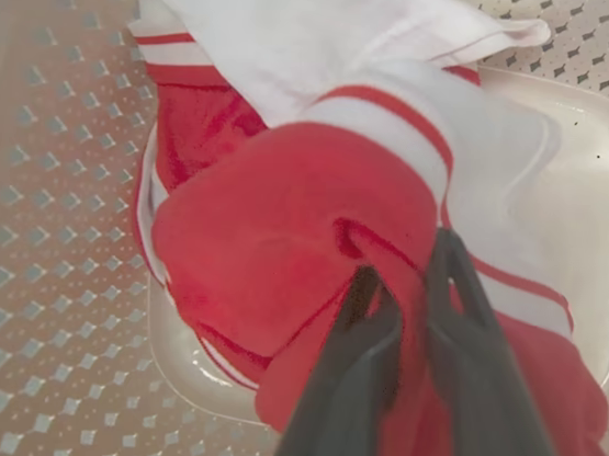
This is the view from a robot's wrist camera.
(1) Need to know the nearer one: the point at <160, 330> or the point at <283, 15>.
a: the point at <160, 330> b: the point at <283, 15>
Solution: b
(2) Are the camera and the point at <63, 258> more than 9 cm apart?
a: No b: Yes
Solution: b
(3) In this photo, does the point at <306, 29> lie less than 47 cm from the point the shot was taken from?
a: No b: Yes
Solution: b
(4) Let me know whether the point at <1, 186> is farther from the camera than 10 cm.
a: No b: Yes
Solution: b
(5) Is the point at <576, 111> nearer than 20 cm to the camera or not?
a: Yes b: No
Solution: b
(6) Tell me the distance from the camera to the point at <178, 357>.
a: 44.7 cm b: 27.2 cm
Solution: b
